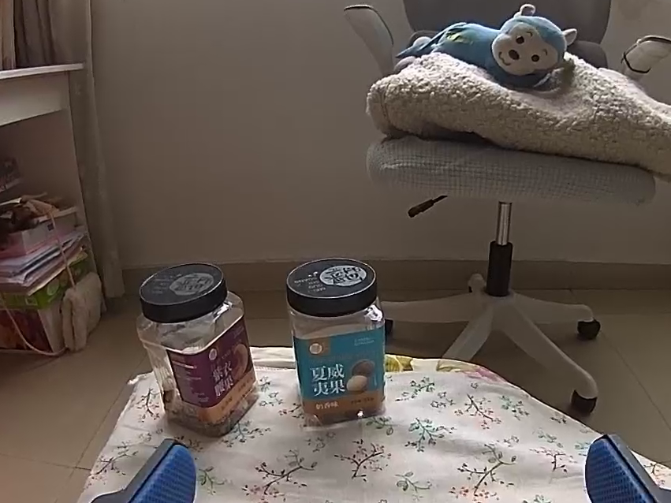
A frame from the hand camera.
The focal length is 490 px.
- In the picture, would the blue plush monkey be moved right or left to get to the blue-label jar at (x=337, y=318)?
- Left.
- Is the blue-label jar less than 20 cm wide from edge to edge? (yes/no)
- Yes.
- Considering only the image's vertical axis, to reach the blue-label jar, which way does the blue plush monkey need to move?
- Down.
